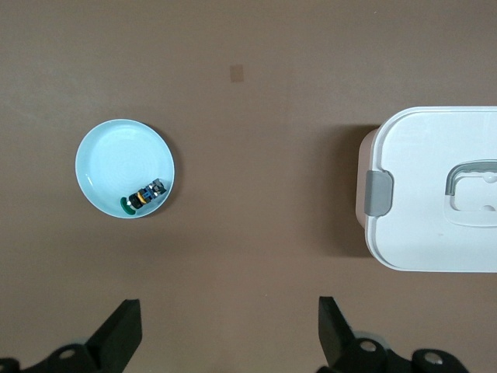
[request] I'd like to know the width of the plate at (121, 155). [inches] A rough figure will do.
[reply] 7 inches
